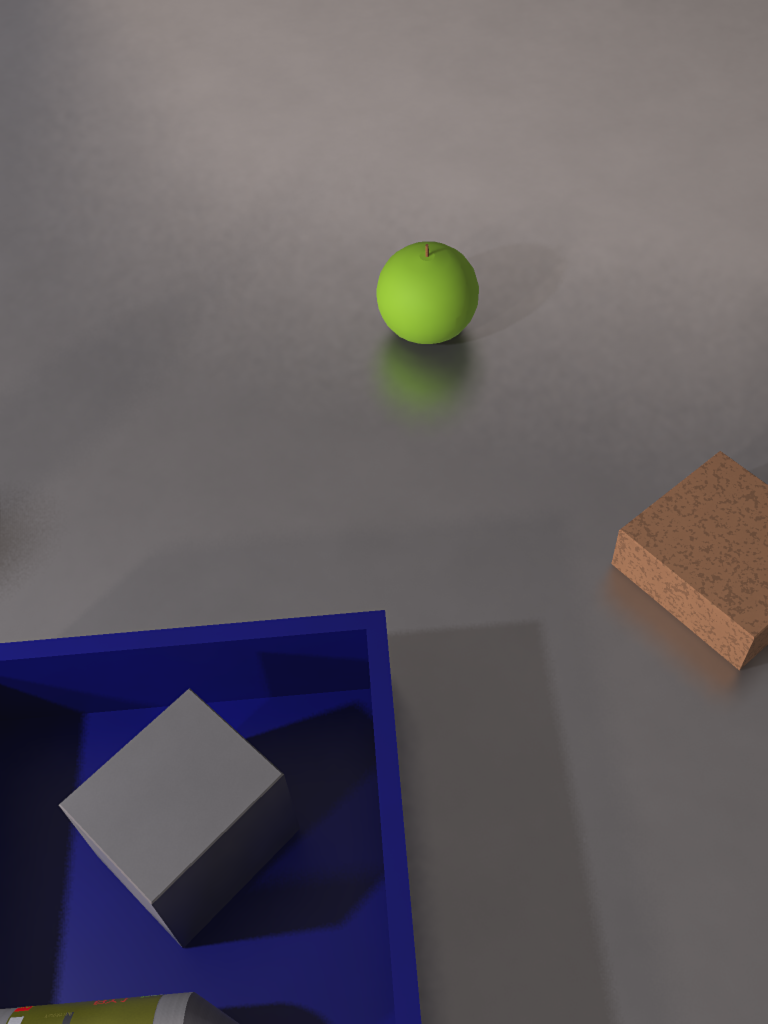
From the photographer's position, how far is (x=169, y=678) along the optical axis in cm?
62.9

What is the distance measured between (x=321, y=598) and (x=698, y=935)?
0.987ft

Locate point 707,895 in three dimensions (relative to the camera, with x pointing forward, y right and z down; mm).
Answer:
(577, 176, 208)

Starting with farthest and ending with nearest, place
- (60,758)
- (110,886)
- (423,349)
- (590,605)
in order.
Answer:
(423,349)
(590,605)
(60,758)
(110,886)

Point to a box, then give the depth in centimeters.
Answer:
(185, 815), 53.2 centimeters

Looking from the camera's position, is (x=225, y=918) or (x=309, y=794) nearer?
(x=225, y=918)

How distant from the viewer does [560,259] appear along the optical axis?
89.3cm

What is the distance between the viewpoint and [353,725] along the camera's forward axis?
2.111 feet

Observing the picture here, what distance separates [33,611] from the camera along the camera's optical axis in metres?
0.706

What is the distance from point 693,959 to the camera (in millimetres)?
558

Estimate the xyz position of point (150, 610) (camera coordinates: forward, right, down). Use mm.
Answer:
(702, -154, 65)

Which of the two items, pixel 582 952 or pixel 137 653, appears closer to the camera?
pixel 582 952

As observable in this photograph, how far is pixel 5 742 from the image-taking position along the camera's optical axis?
2.121ft

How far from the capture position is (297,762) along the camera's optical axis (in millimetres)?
631

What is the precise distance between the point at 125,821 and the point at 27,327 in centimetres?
48.6

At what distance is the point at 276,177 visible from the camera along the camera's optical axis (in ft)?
3.210

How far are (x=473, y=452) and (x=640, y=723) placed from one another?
233 millimetres

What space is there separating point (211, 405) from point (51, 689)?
0.880 ft
